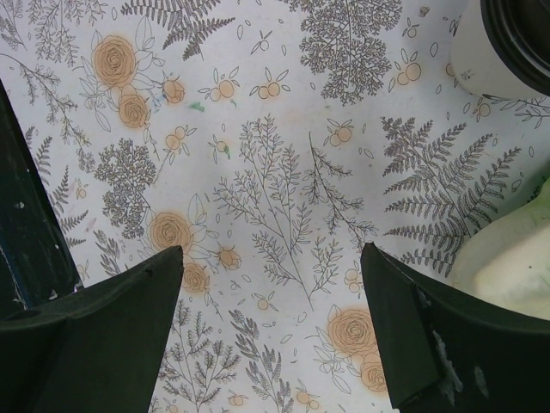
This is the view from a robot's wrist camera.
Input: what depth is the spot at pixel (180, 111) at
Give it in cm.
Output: It's about 26.5 cm away.
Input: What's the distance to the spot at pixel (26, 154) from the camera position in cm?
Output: Close to 30.9 cm.
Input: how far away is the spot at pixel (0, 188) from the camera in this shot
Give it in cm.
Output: That's 32.1 cm.
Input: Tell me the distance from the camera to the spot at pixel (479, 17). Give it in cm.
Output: Around 14.3 cm.
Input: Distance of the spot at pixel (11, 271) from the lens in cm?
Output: 33.5 cm or so.
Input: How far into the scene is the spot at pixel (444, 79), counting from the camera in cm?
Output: Roughly 22.0 cm from the viewpoint.
